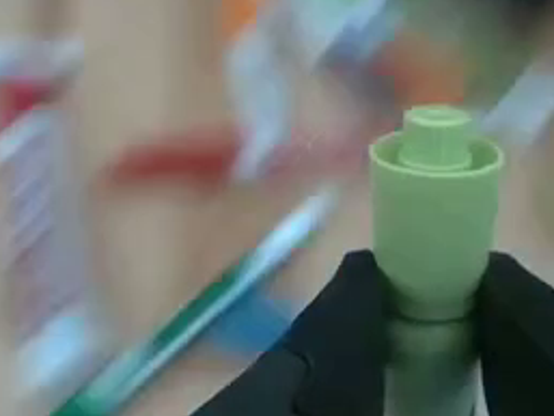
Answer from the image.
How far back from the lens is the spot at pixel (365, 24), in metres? 0.281 m
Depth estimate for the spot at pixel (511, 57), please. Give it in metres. 0.283 m
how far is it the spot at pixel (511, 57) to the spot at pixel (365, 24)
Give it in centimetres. 6.4 cm
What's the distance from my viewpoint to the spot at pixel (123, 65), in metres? 0.286 m
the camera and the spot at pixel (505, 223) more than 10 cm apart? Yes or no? Yes
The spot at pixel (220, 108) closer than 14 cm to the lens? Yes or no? No
